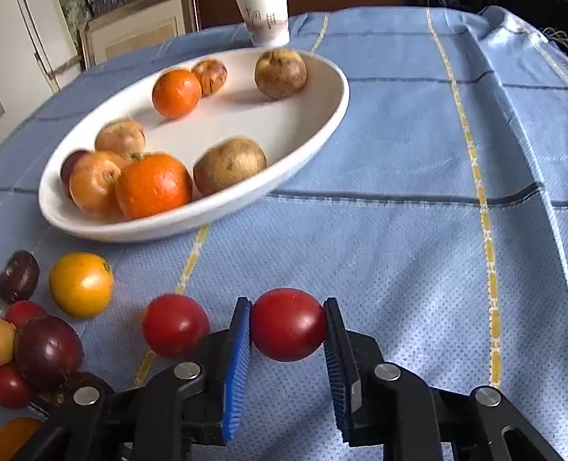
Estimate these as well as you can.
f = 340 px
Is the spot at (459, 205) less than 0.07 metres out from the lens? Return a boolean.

False

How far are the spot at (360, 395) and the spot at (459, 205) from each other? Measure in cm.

Roughly 14.1 centimetres in a straight line.

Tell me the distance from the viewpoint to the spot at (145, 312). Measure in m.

It's about 0.139 metres away.

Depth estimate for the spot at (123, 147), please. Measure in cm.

Roughly 23.3 centimetres.

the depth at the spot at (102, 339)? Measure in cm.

15.9 centimetres.

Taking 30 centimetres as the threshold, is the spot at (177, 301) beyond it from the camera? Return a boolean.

False

